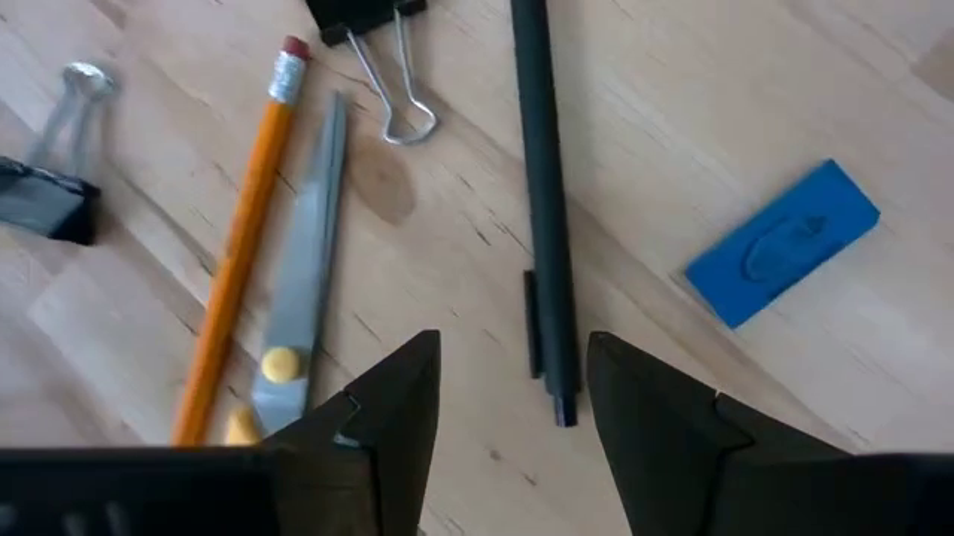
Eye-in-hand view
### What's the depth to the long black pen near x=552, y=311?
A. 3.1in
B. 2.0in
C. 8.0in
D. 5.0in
D

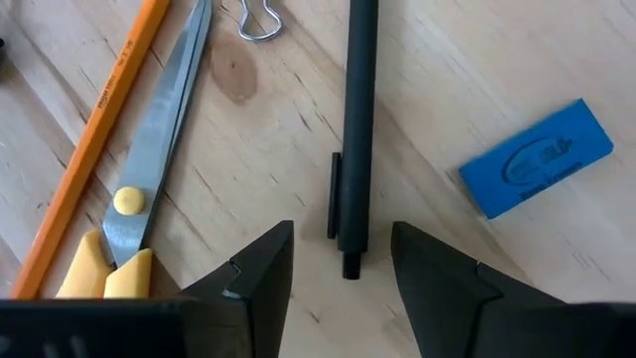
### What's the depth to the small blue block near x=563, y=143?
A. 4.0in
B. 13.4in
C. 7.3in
A

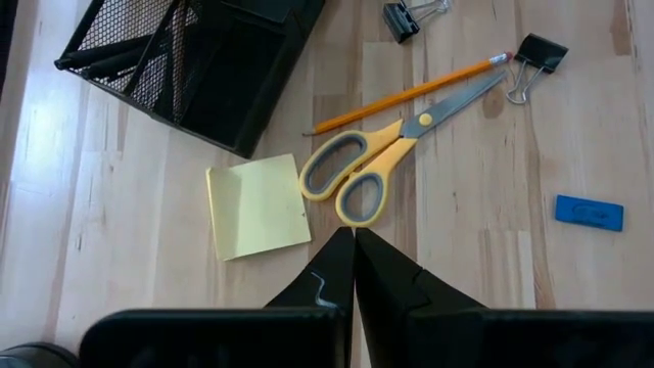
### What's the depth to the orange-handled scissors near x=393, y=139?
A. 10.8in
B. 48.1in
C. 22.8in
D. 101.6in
A

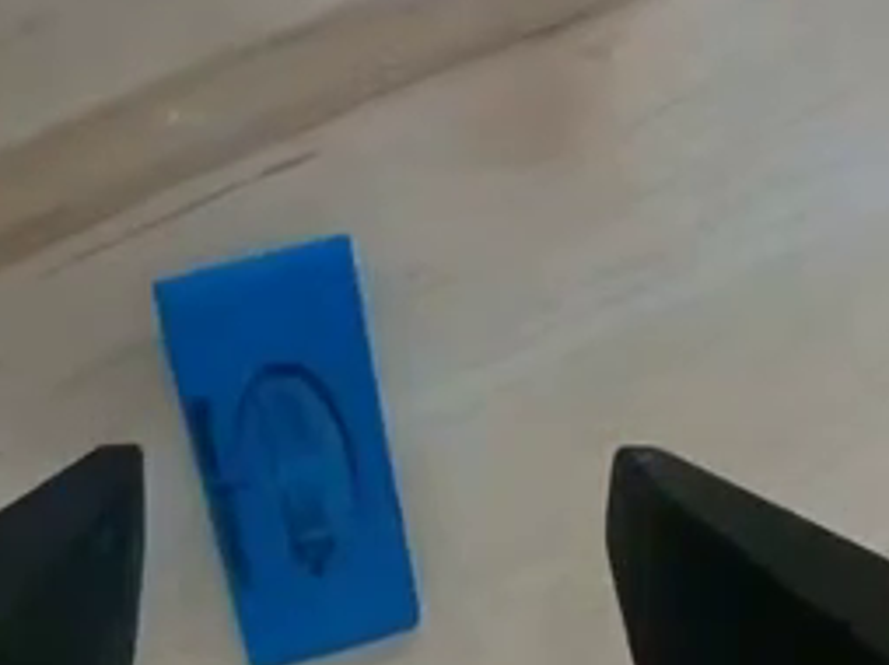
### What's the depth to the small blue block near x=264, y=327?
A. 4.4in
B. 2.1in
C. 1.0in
A

